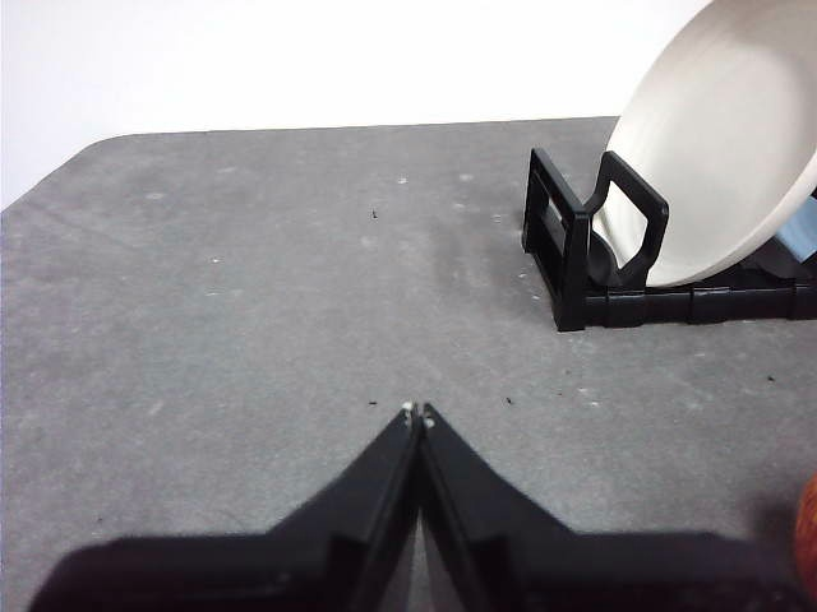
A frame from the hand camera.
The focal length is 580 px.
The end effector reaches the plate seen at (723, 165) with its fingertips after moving 7.5in right, 1.1in up and 10.2in forward.
